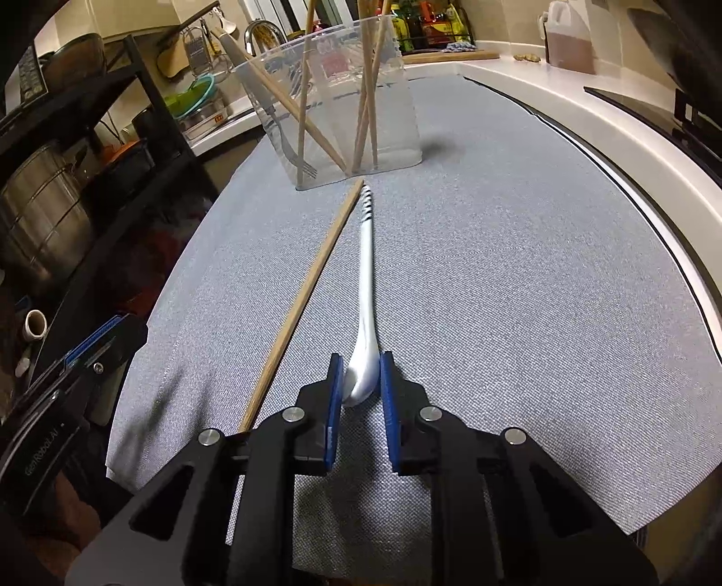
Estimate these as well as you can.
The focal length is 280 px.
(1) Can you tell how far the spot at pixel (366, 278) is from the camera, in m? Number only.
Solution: 0.166
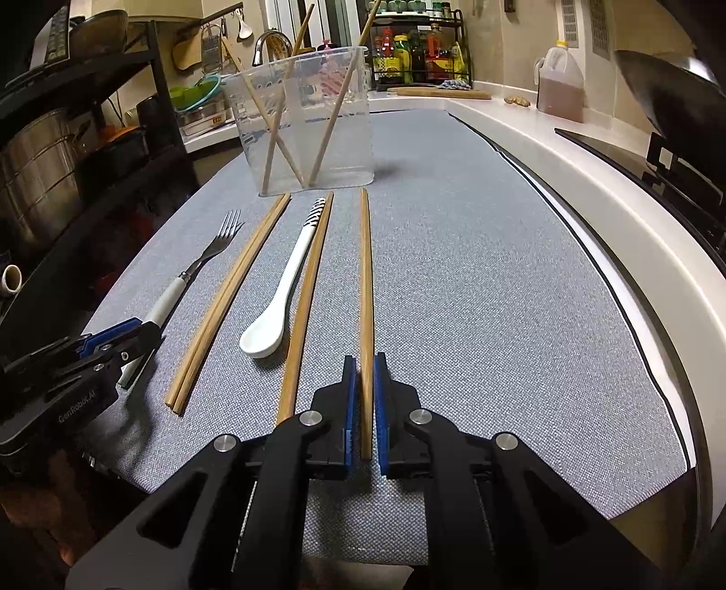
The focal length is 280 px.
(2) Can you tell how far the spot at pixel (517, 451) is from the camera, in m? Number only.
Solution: 0.060
